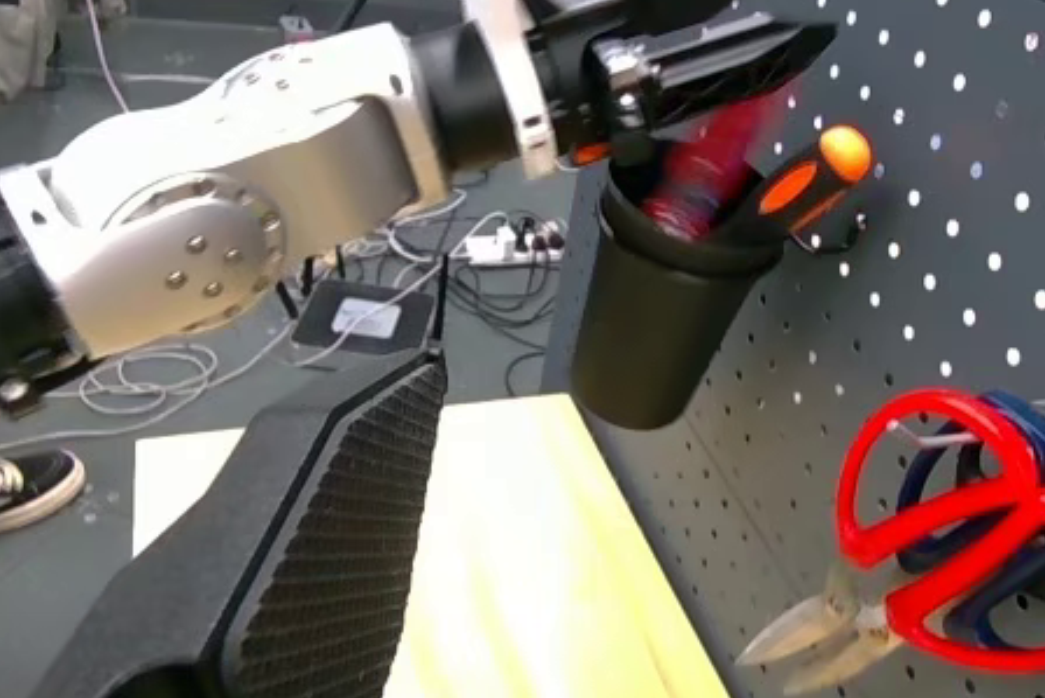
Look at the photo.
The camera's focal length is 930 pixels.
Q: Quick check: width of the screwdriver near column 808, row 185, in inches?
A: About 1.0 in across.
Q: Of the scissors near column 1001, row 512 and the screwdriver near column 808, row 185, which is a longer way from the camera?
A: The screwdriver is farther.
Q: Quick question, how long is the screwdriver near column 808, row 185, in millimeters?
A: close to 64 mm
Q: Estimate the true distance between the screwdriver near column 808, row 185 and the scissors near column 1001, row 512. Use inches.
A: Best guess: 5.4 in.
